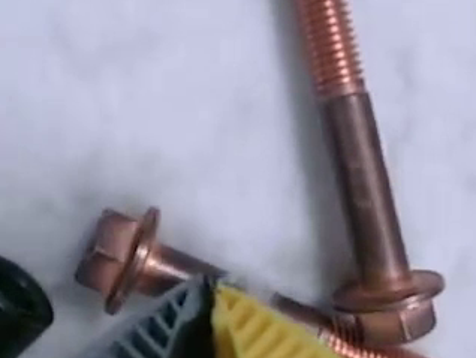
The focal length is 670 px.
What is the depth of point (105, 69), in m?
0.122
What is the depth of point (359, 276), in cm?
12.5
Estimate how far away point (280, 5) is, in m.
0.123
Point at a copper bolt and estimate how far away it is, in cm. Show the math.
Location: (388, 295)
Edges: (296, 11), (405, 342)
Span in the image = sqrt((405 - 296)^2 + (342 - 11)^2) = 348 px
True span ≈ 6.3 cm
Depth = focal length * true span / span in the image = 670 * 6.3 / 348 = 12.1 cm
